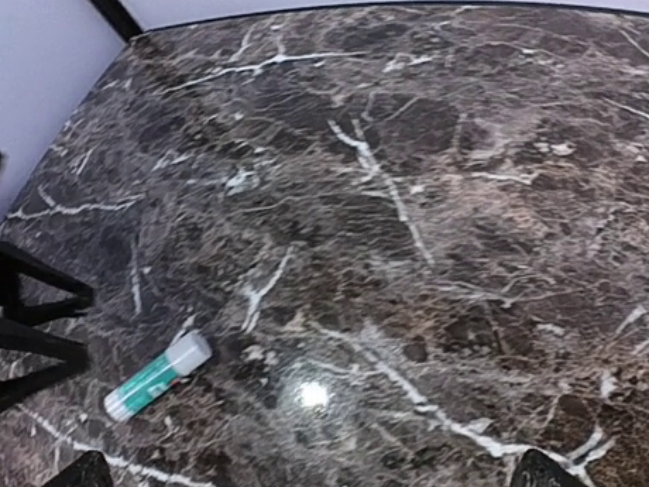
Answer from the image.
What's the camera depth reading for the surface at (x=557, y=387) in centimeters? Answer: 23.6 centimetres
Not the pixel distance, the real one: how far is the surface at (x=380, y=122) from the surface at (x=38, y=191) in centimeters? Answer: 46.3 centimetres
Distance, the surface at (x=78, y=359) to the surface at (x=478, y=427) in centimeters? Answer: 22.6 centimetres
